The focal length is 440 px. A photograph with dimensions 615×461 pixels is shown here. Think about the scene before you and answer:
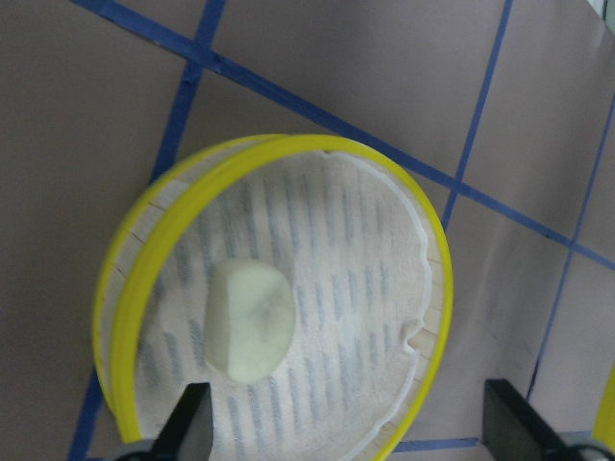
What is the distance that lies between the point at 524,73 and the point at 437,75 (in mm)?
119

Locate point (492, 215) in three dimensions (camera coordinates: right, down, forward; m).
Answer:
(0.172, -0.013, 0.424)

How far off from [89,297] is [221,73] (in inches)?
5.63

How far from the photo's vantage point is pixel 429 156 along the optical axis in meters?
0.36

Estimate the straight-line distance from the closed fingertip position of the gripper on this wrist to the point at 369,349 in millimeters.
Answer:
169

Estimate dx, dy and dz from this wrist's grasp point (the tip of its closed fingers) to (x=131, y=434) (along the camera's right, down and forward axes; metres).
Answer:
(-0.092, 0.033, 0.036)

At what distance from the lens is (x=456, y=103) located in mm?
370

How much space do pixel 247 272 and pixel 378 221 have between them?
0.10 m

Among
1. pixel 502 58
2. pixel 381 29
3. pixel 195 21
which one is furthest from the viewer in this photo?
pixel 502 58

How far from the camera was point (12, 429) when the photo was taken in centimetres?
22.5

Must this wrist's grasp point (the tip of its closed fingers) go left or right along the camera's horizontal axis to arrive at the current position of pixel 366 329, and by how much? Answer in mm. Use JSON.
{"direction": "right", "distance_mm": 28}

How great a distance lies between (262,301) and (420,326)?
0.406 feet

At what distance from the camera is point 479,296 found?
0.43m

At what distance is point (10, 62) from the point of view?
0.20 meters

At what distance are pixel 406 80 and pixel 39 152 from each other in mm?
248

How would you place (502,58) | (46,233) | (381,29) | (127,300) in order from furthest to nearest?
(502,58) → (381,29) → (46,233) → (127,300)

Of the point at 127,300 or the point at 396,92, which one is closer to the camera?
the point at 127,300

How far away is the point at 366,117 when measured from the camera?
319mm

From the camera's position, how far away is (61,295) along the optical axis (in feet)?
0.75

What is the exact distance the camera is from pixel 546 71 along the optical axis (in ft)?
1.42

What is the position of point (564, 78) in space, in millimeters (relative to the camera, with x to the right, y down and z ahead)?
(259, -155, 453)

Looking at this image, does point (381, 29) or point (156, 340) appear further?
point (381, 29)

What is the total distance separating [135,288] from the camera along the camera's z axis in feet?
0.61

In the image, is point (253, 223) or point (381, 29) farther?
point (381, 29)

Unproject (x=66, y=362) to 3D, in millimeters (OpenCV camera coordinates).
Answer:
(-129, 70, 234)

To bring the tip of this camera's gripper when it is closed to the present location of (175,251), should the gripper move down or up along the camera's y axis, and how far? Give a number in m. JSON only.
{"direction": "up", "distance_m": 0.047}

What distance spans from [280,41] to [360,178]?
97 millimetres
